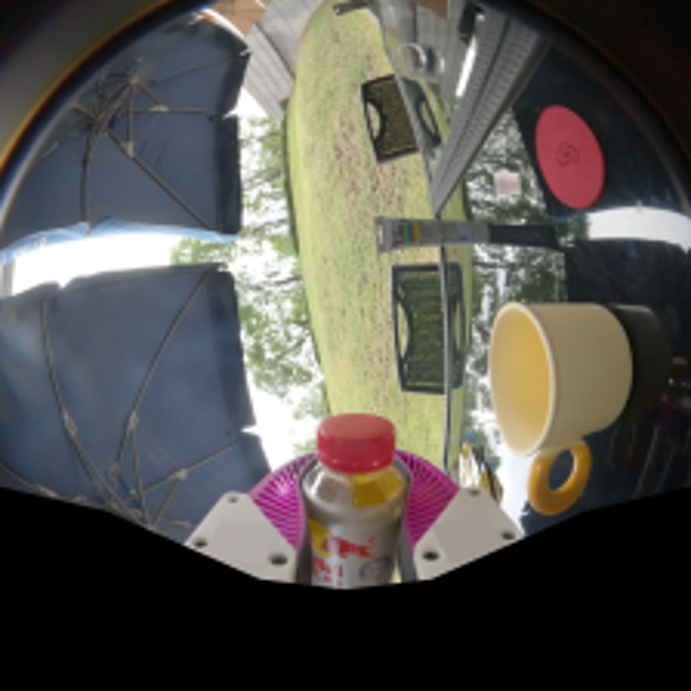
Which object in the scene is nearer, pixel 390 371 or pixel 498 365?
pixel 498 365

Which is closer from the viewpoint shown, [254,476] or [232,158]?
[232,158]

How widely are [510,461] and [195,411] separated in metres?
1.881

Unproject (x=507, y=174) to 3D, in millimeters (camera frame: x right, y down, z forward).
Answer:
(181, -192, 213)

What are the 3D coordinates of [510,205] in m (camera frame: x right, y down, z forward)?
(0.187, -0.159, 0.232)

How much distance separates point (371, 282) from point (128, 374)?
10.198ft

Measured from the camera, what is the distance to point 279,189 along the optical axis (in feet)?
14.438

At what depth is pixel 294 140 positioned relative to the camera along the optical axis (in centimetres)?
434.2

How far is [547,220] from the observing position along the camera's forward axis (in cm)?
16.9

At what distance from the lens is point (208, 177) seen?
1.560 metres

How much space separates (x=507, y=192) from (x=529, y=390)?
0.236 metres

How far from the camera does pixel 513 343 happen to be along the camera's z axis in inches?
5.79

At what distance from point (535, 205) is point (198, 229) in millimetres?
1600

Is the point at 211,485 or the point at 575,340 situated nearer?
the point at 575,340

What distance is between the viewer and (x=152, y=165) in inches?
43.51

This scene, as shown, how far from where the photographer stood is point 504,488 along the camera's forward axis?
292mm

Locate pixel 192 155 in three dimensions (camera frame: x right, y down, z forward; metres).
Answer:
(-1.159, -1.432, 1.384)

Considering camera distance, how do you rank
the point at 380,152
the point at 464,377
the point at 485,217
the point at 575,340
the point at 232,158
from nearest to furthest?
1. the point at 575,340
2. the point at 485,217
3. the point at 464,377
4. the point at 380,152
5. the point at 232,158

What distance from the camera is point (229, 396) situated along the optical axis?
6.229 feet

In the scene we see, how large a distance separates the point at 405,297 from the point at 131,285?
149.7cm

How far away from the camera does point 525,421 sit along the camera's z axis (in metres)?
0.131

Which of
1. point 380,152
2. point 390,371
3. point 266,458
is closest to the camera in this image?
point 380,152

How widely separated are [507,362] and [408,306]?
0.805 meters
